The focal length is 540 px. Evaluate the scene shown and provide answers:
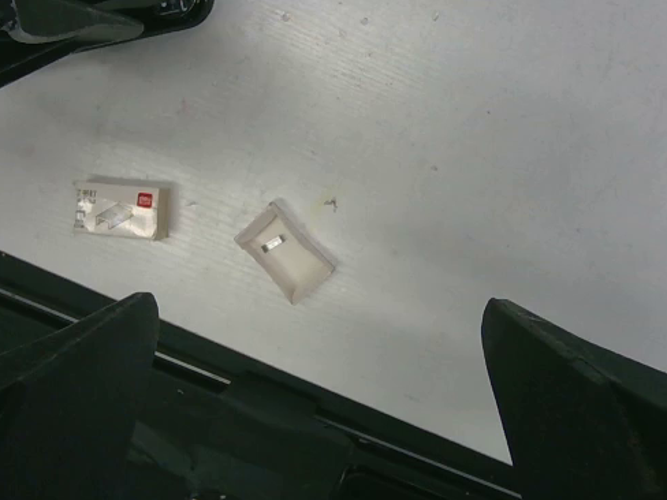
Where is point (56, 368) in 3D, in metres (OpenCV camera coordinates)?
(-0.048, 0.020, 0.093)

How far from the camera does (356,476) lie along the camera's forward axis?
330 mm

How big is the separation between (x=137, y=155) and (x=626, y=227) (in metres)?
0.280

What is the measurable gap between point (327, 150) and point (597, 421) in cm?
23.6

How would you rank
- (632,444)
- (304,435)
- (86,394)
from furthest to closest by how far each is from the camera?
1. (304,435)
2. (86,394)
3. (632,444)

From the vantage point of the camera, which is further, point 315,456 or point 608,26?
point 315,456

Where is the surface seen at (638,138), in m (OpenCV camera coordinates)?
(0.164, -0.060, 0.286)

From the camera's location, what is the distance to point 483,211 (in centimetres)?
30.0

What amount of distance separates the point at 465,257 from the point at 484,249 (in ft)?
0.038

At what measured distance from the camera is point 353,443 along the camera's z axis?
33.8 centimetres

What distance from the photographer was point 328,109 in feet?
0.979

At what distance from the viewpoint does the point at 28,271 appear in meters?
0.336

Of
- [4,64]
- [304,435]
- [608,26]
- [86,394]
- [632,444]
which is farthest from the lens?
[304,435]

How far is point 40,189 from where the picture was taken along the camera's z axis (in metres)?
0.323

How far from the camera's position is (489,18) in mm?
282

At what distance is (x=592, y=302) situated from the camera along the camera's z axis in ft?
0.998

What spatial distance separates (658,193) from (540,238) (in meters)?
0.066

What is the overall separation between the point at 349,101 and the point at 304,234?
0.079 m

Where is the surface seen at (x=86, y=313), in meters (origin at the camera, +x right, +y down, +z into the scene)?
(-0.156, 0.040, 0.338)

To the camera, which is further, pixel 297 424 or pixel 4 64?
pixel 297 424

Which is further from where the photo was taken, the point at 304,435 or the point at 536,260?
the point at 304,435

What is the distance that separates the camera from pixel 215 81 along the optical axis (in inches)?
11.85

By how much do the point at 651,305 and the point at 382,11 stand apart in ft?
0.725
